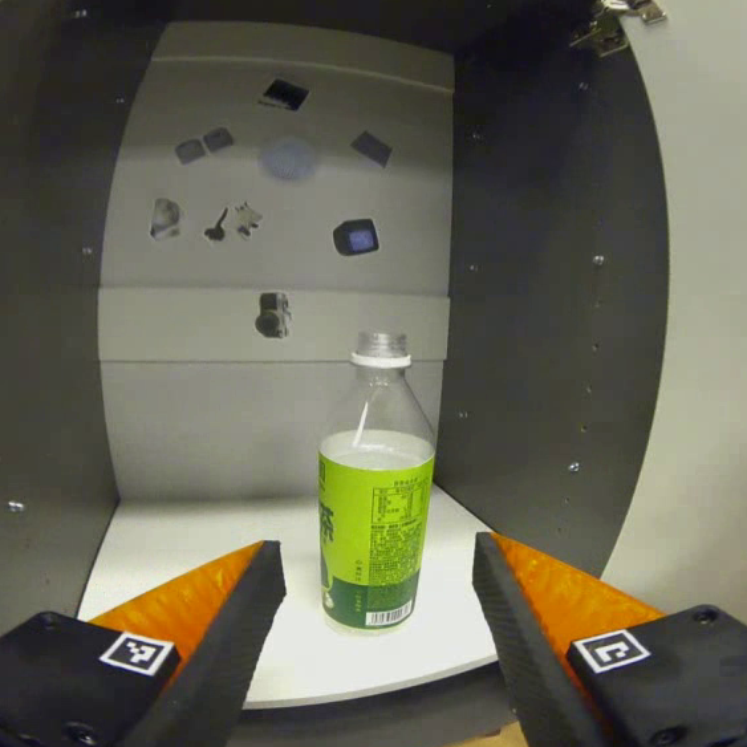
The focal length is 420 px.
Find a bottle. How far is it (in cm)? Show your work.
Pixel: (376, 438)
Edge pixels: (318, 477), (430, 488)
Size in pixels = sqrt((430 - 318)**2 + (488 - 477)**2) = 113 px
Physical size ~ 5.7 cm
Distance = focal length * physical size / size in pixels = 420 * 5.7 / 113 = 21.2 cm
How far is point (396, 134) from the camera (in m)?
0.423
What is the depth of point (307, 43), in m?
0.373
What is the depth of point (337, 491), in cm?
20.1
